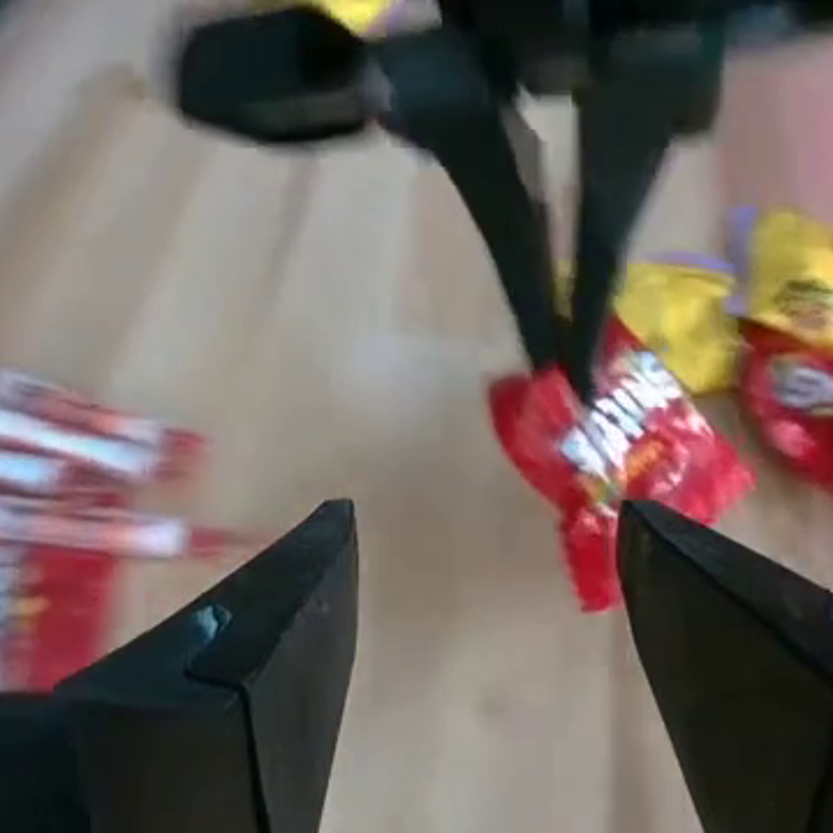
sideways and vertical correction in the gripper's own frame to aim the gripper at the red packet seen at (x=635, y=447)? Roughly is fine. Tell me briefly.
Move 0.04 meters right and 0.02 meters down.
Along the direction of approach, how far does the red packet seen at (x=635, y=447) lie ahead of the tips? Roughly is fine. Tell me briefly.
0.08 meters.
